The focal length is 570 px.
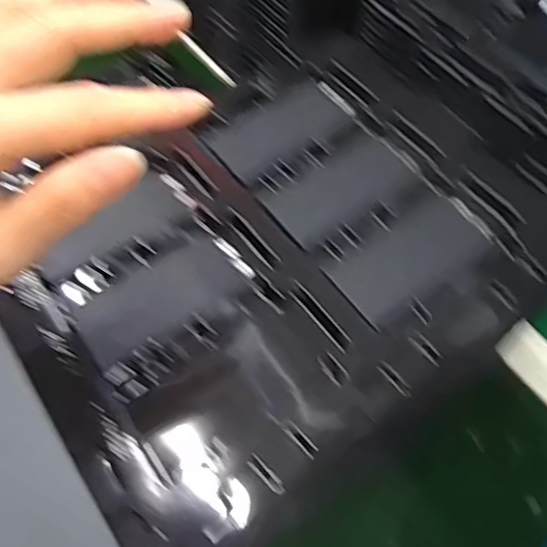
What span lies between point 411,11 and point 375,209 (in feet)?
0.50

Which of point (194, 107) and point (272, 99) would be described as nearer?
point (194, 107)

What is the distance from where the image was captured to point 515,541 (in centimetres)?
38.0

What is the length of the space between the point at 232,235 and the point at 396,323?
0.328 feet

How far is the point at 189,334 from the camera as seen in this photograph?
0.28 metres

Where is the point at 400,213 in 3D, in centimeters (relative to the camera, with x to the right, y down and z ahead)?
(7.0, -3.3, 31.8)

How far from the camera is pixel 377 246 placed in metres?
0.31

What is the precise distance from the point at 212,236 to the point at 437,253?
12.1 centimetres

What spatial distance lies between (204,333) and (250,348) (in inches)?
0.98

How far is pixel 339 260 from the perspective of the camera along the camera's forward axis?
306mm

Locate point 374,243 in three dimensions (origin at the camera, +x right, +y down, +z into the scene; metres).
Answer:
(0.055, -0.016, 0.310)

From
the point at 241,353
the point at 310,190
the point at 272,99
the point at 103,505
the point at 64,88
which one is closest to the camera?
the point at 64,88

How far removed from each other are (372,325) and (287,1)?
31.0 cm

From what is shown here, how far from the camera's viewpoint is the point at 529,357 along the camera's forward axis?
16.49 inches

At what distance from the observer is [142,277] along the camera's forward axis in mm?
302

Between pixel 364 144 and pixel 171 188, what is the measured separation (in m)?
0.12

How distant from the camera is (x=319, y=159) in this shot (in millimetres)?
344

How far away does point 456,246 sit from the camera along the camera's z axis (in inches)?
11.99

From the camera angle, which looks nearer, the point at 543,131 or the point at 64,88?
the point at 64,88

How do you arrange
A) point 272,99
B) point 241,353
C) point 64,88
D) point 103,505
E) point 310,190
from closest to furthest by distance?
point 64,88, point 103,505, point 241,353, point 310,190, point 272,99

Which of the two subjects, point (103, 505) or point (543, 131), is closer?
point (103, 505)

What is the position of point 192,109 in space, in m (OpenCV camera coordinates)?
(-0.029, -0.059, 0.207)

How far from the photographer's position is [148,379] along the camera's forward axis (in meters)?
0.28
